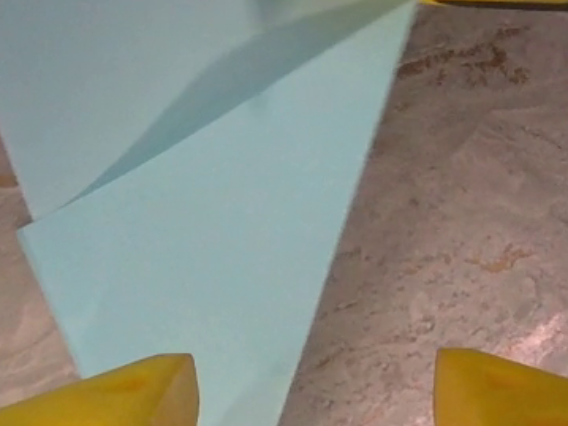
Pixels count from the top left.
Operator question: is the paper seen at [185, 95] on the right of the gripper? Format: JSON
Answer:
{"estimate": false}
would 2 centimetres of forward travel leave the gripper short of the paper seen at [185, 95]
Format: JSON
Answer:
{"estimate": true}
